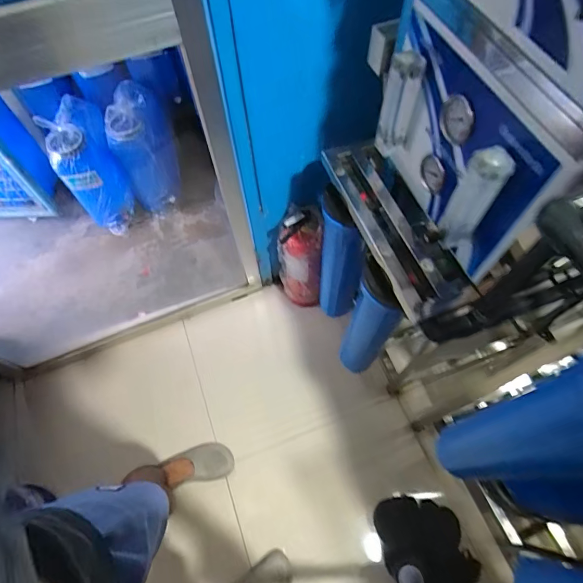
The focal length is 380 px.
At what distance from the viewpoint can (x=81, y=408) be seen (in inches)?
46.55

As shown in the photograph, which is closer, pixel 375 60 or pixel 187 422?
pixel 375 60

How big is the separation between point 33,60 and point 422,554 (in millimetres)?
1307

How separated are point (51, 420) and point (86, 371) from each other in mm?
169

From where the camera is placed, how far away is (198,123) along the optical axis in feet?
5.073

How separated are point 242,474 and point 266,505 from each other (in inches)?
4.46

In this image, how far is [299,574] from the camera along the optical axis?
3.448 feet

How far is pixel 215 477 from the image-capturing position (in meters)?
1.122

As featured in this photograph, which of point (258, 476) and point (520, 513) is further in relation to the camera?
point (258, 476)

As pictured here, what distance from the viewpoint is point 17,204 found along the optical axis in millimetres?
1499

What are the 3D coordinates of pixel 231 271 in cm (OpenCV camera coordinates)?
(-23.2, -7.5, 148.3)

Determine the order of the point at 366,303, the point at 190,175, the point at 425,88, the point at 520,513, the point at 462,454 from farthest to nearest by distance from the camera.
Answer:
the point at 190,175 > the point at 520,513 > the point at 366,303 > the point at 462,454 > the point at 425,88

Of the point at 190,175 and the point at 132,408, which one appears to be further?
the point at 190,175

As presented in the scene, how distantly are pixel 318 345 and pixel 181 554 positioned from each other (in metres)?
0.729

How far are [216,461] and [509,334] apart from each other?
3.259 feet

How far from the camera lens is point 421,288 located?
0.710 meters

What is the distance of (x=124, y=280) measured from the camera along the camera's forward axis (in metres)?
1.480

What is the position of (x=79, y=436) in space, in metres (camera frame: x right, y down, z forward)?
(-0.626, 0.431, 1.139)

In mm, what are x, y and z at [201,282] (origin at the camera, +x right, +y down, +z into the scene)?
(-350, -35, 1492)

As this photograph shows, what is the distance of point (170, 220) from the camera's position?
161.4cm

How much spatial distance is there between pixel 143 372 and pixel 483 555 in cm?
112.5

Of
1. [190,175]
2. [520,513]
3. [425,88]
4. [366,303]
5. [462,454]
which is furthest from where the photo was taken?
[190,175]

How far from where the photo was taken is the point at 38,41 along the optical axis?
52.7 cm
